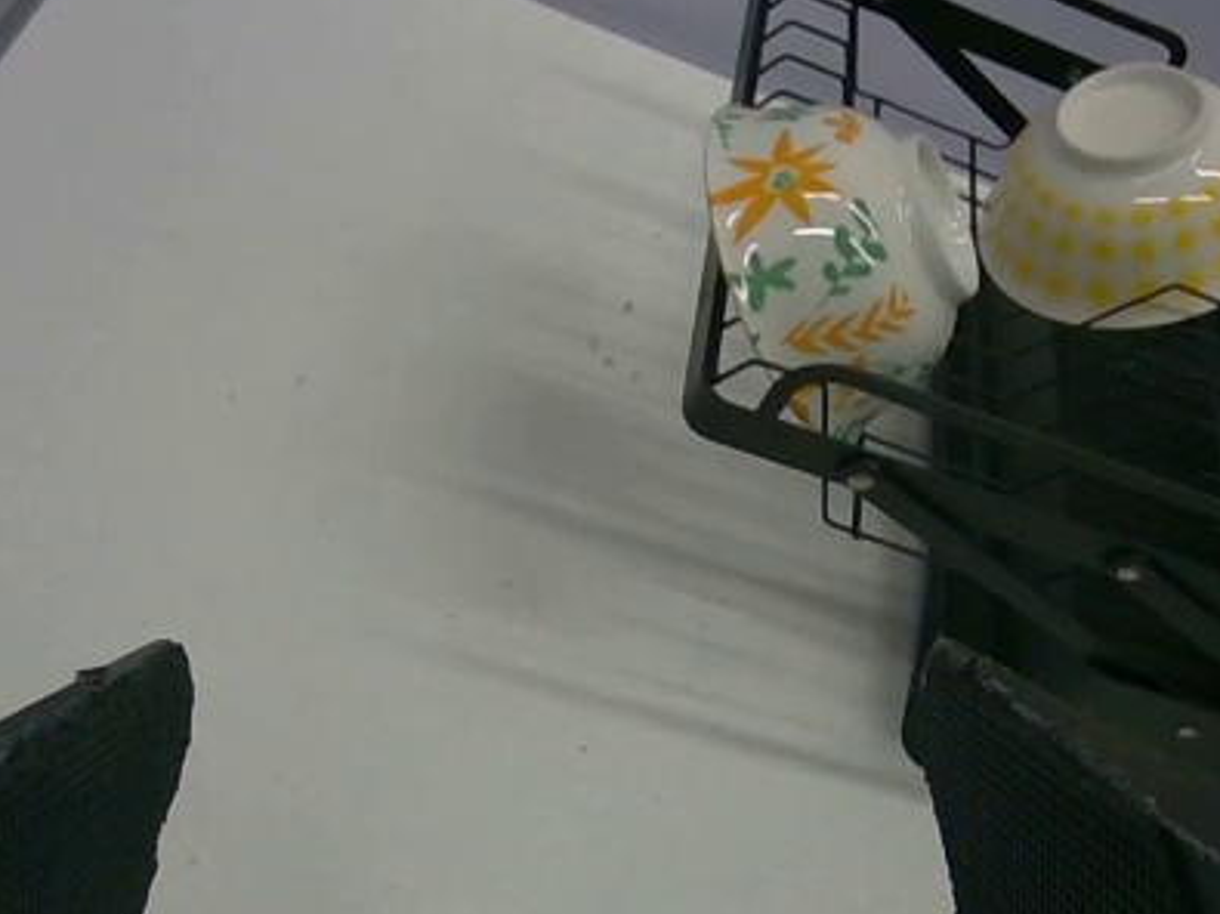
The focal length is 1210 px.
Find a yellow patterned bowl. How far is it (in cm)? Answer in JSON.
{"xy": [1138, 208], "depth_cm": 44.1}
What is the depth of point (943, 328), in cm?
37.4
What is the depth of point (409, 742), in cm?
44.0
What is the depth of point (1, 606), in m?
0.418
